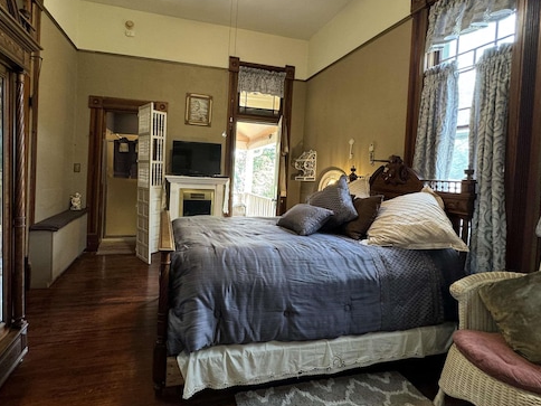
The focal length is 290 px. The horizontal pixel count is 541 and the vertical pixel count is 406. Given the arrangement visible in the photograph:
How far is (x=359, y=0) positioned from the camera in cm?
347

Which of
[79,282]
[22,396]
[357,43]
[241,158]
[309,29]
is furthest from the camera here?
[241,158]

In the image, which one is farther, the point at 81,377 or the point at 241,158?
the point at 241,158

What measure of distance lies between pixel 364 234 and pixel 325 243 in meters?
0.48

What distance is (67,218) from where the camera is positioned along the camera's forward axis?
10.4ft

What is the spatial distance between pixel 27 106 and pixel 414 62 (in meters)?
3.71

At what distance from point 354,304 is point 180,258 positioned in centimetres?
102

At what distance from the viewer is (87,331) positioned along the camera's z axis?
2092mm

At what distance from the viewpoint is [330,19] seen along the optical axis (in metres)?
4.05

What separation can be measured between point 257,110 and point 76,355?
157 inches

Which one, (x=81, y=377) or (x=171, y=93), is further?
(x=171, y=93)

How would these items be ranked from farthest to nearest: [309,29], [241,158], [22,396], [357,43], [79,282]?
[241,158], [309,29], [357,43], [79,282], [22,396]

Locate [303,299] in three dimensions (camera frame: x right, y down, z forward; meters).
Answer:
(0.16, 0.51, 1.66)

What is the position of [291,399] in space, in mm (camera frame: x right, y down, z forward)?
(94, 1062, 1700)

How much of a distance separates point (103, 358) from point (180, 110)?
339 cm

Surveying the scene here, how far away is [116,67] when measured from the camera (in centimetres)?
381

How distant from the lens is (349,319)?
1770 mm

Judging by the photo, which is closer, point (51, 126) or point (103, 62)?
point (51, 126)

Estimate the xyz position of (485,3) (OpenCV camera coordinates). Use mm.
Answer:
(1533, -1451, 2178)

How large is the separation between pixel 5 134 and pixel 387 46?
3412 mm

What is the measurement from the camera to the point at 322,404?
1693mm

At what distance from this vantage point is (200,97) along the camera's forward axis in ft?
14.0

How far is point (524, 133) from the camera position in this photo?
2027 mm
